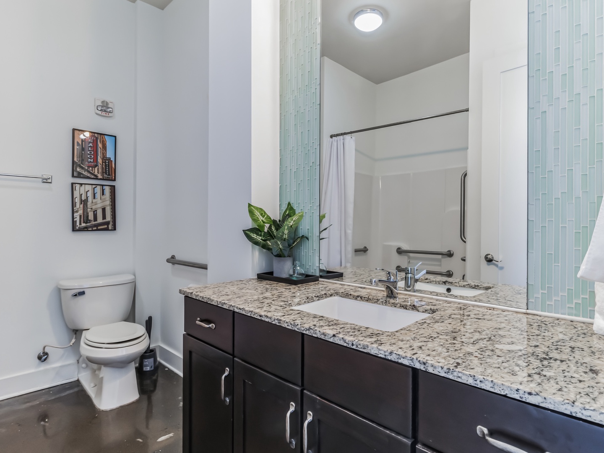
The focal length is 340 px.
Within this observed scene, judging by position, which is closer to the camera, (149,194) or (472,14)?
(472,14)

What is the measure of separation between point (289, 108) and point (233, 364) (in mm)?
1226

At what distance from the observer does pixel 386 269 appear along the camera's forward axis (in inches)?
57.2

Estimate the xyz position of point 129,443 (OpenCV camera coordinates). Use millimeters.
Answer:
(-861, 1088, 1739)

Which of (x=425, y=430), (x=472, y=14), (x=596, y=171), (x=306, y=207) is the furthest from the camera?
(x=306, y=207)

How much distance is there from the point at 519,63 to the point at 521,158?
1.01 ft

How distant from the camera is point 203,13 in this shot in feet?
7.53

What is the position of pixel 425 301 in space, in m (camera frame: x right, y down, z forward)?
(0.44, 0.27, 1.21)

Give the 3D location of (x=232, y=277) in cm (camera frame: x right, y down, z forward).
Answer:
(-36, 26, 176)

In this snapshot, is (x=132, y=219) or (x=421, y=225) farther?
(x=132, y=219)

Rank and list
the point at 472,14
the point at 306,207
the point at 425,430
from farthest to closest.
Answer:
the point at 306,207 → the point at 472,14 → the point at 425,430

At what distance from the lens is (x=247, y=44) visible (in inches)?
65.7

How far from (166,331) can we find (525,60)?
2.69 m

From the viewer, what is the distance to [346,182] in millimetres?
1590

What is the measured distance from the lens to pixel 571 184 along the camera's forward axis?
93 centimetres

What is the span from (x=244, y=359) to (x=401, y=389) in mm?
605

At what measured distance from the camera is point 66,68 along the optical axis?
7.64 feet

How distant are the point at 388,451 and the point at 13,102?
270 cm

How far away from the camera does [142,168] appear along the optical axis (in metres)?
2.64

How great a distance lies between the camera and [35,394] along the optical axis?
219 cm

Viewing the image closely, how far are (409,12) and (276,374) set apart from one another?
4.79ft

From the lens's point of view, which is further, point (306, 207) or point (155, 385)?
point (155, 385)

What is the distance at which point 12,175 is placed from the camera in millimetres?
2117
